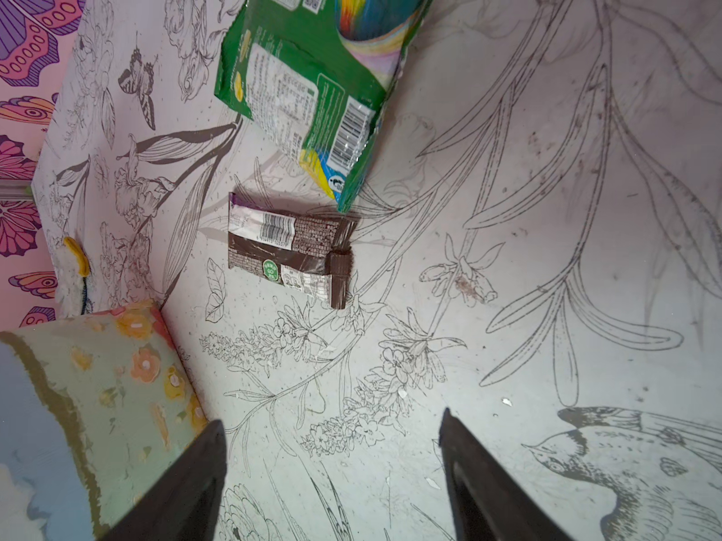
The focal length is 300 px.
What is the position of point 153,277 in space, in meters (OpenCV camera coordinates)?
(-0.258, 0.008, 0.356)

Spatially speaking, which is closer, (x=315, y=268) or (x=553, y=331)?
(x=553, y=331)

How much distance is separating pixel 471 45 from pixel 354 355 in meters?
0.182

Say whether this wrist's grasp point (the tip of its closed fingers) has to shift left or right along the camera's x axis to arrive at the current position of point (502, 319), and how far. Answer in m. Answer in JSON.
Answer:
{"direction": "right", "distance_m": 0.082}

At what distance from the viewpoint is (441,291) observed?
180 mm

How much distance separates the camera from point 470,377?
0.180 meters

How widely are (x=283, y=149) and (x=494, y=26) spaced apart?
0.128 m

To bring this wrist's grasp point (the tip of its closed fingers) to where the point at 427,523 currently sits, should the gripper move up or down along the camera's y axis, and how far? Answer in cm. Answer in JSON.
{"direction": "down", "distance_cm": 10.8}

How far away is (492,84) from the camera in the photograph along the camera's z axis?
0.151 metres

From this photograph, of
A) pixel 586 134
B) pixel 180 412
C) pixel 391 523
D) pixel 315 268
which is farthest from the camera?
pixel 180 412

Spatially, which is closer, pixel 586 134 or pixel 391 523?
pixel 586 134

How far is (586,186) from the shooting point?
14.1cm

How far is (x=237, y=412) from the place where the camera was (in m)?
0.305

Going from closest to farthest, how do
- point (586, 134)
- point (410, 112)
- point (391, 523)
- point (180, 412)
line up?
point (586, 134) < point (410, 112) < point (391, 523) < point (180, 412)

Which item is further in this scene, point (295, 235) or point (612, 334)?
point (295, 235)

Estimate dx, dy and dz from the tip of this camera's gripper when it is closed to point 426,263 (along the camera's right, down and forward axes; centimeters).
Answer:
(4.7, -5.2, 8.7)

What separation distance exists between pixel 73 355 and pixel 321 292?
227 mm

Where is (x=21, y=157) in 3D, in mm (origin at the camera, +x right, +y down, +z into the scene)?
(-693, -217, 554)

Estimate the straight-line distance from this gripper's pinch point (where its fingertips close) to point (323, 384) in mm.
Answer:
149

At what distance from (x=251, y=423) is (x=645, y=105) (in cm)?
34.1

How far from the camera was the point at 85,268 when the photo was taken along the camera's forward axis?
46.3cm

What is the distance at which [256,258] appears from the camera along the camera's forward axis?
0.231 m

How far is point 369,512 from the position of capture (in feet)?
0.770

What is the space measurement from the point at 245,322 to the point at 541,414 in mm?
228

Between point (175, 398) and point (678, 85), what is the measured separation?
1.348 ft

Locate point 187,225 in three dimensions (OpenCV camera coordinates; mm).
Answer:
(-181, -44, 301)

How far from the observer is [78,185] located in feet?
1.453
